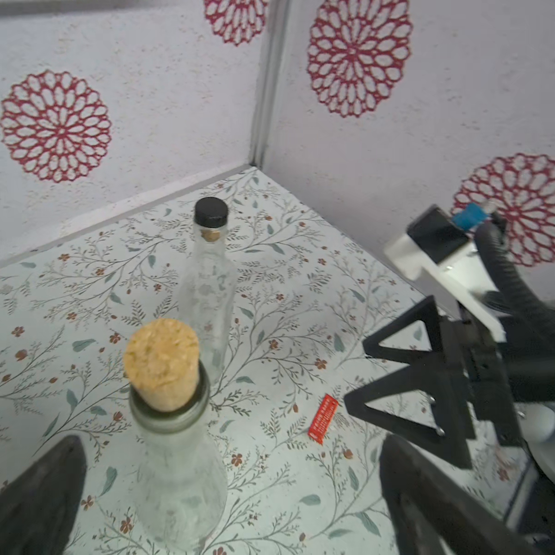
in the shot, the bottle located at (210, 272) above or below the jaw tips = above
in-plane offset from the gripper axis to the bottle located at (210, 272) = left 2.5 cm / down 4.5 cm
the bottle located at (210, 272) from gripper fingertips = 20.9 cm
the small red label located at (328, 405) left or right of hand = right
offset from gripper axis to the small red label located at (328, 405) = right 12.6 cm / down 25.8 cm
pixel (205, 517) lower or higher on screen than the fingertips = lower
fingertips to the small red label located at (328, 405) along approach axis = 24.2 cm
